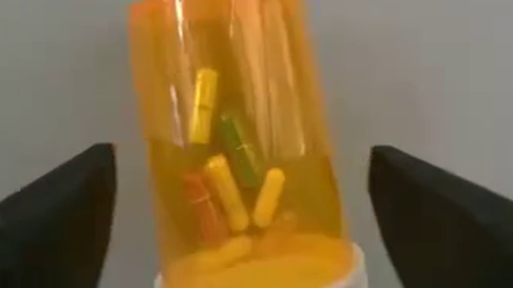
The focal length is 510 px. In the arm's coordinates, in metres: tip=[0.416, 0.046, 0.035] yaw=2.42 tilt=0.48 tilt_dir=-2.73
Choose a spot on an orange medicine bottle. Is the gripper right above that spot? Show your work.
Orange medicine bottle: at (240, 167)
Going straight down, the gripper lands at: (245, 165)
Error right in the image ≈ -0.006 m
Error up in the image ≈ 0.000 m
Image right, in the arm's axes = (cos(yaw), sin(yaw)) = (cos(2.42), sin(2.42)) = (-0.751, 0.661)
Image up, in the arm's axes = (-sin(yaw), cos(yaw)) = (-0.661, -0.751)
Move = error right × image right + error up × image up = -0.006 × (-0.751, 0.661) + 0.000 × (-0.661, -0.751) = (0.005, -0.004) m
Goal = tip + move = (0.416, 0.046) + (0.005, -0.004) = (0.421, 0.042) m
Length of the move = √(0.005² + (-0.004)²) = 0.006 m
Lined up (within 0.02 m)? 0.006 < 0.02, so yes
